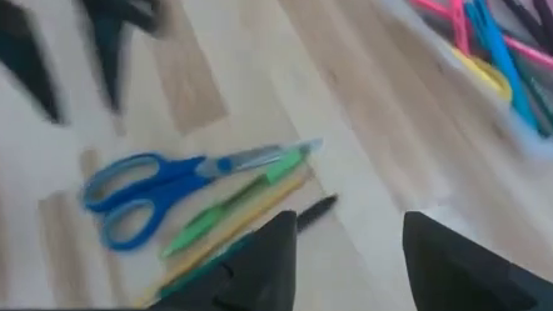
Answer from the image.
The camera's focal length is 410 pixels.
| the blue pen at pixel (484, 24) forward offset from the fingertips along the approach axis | 260mm. |
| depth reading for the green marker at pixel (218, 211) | 319mm. |
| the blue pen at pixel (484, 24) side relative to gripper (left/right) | Right. |
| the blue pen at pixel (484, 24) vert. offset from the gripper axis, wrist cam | 42mm up. |
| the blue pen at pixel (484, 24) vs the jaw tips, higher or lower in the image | Higher. |
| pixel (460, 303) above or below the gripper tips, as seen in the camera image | Below. |
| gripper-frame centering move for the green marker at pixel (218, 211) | 85mm left, 96mm down. |
